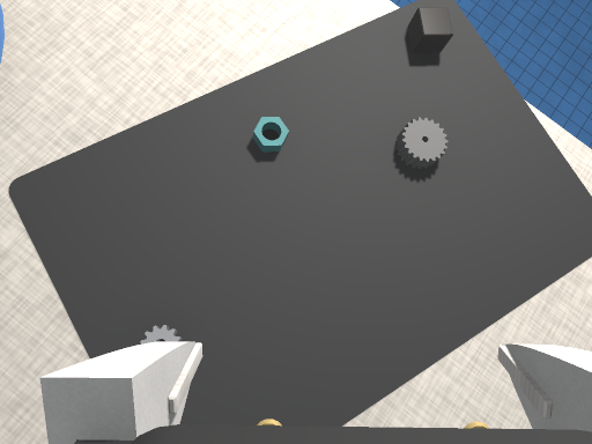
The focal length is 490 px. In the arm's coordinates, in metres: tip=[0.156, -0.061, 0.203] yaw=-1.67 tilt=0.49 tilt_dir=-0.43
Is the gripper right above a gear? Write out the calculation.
Gear: pixel (421, 142)
Going straight down, the gripper lands at: (268, 348)
Gap right in the picture ≈ 0.127 m
Gap up in the picture ≈ 0.171 m
Picture right, in the arm's axes = (cos(yaw), sin(yaw)) = (cos(-1.67), sin(-1.67)) = (-0.099, -0.995)
Picture up, in the arm's axes = (-sin(yaw), cos(yaw)) = (0.995, -0.099)
Move = gap right · picture right + gap up · picture up = 0.127 · (-0.099, -0.995) + 0.171 · (0.995, -0.099) = (0.158, -0.143) m
Goal = tip + move = (0.156, -0.061) + (0.158, -0.143) = (0.314, -0.204) m
Distance to move = √(0.158² + (-0.143)²) = 0.213 m
Lined up (within 0.02 m)? 0.213 ≥ 0.02, so no
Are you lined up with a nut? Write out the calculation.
Nut: pixel (271, 125)
Going straight down, the gripper lands at: (268, 348)
Gap right in the picture ≈ -0.001 m
Gap up in the picture ≈ 0.183 m
Picture right, in the arm's axes = (cos(yaw), sin(yaw)) = (cos(-1.67), sin(-1.67)) = (-0.099, -0.995)
Picture up, in the arm's axes = (-sin(yaw), cos(yaw)) = (0.995, -0.099)
Move = gap right · picture right + gap up · picture up = -0.001 · (-0.099, -0.995) + 0.183 · (0.995, -0.099) = (0.182, -0.017) m
Goal = tip + move = (0.156, -0.061) + (0.182, -0.017) = (0.338, -0.078) m
Distance to move = √(0.182² + (-0.017)²) = 0.183 m
Lined up (within 0.02 m)? 0.183 ≥ 0.02, so no
